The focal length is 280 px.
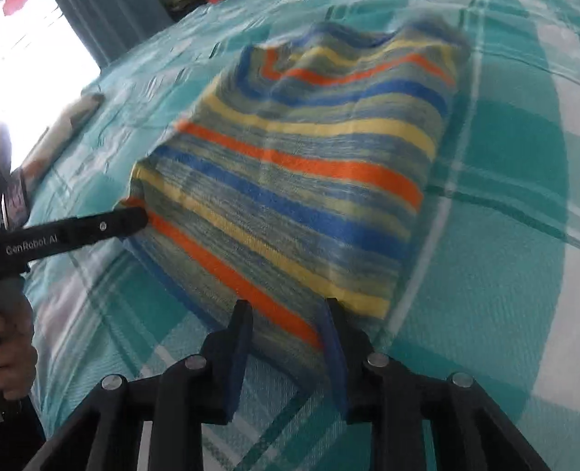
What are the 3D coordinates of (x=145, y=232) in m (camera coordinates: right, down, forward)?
(-0.090, -0.002, 0.160)

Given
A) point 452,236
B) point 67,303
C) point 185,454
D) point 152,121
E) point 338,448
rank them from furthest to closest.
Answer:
1. point 152,121
2. point 67,303
3. point 452,236
4. point 338,448
5. point 185,454

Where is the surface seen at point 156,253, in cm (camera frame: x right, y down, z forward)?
(-7.8, 1.1, 15.3)

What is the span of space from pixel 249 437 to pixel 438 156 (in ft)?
0.52

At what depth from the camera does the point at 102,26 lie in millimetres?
1158

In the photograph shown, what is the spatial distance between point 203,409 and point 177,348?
0.249ft

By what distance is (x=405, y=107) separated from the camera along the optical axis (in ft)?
0.38

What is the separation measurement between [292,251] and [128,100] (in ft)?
1.44

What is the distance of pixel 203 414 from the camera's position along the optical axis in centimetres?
6.0

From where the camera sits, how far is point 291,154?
0.467 ft

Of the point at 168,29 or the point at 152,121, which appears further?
the point at 168,29

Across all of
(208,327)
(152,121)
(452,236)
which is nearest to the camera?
(452,236)

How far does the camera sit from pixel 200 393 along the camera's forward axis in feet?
0.21

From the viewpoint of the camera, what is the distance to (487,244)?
10.0 cm

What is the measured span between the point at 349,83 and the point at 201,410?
181mm

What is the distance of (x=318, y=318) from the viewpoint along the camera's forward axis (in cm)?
10.5

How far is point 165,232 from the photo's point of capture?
154 mm

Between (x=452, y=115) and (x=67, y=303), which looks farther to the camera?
(x=67, y=303)

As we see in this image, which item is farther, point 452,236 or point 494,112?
point 494,112

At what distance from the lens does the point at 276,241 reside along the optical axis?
12.6 centimetres

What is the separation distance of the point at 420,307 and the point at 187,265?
114 millimetres

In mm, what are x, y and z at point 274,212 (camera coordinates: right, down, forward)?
(-7, -11, 132)
